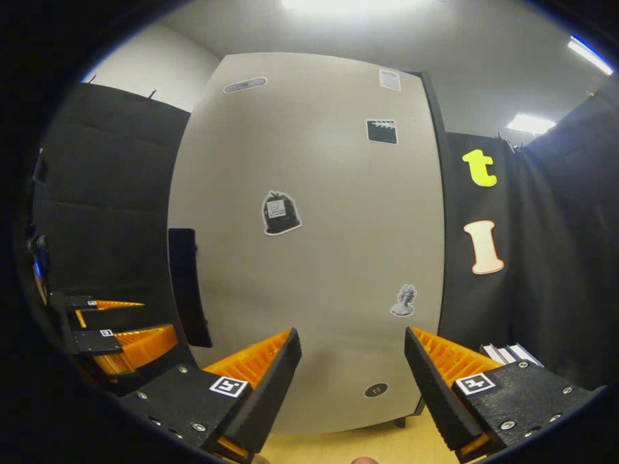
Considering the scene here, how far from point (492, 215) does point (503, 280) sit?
0.395m

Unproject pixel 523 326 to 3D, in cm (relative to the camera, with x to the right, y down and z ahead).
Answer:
(98.4, 53.2, 56.8)

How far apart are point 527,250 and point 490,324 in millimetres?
461

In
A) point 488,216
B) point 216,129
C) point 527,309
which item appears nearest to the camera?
point 216,129

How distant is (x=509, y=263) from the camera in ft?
2.417

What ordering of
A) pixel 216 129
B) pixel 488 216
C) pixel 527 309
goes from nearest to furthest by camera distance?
1. pixel 216 129
2. pixel 527 309
3. pixel 488 216

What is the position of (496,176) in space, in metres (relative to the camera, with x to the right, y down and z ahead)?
(1.080, -0.387, 0.909)

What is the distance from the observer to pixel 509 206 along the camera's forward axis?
82.4 cm

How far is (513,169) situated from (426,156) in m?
1.266

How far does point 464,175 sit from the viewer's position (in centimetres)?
98.2

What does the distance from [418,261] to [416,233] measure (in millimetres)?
40

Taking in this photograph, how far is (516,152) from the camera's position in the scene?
83.5 cm

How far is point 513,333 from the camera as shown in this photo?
0.612m

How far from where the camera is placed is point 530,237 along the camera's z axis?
2.193ft

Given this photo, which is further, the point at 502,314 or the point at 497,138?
the point at 497,138

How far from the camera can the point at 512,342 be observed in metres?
0.600

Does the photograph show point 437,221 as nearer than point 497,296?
Yes

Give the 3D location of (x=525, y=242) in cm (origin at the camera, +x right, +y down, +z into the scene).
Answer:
(105.7, 6.1, 69.5)

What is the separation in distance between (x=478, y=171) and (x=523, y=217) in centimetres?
41.7

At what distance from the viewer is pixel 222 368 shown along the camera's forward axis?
0.297 ft

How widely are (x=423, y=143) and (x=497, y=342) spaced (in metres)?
1.133

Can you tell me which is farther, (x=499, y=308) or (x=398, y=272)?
(x=499, y=308)

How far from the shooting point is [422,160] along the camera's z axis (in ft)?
0.864
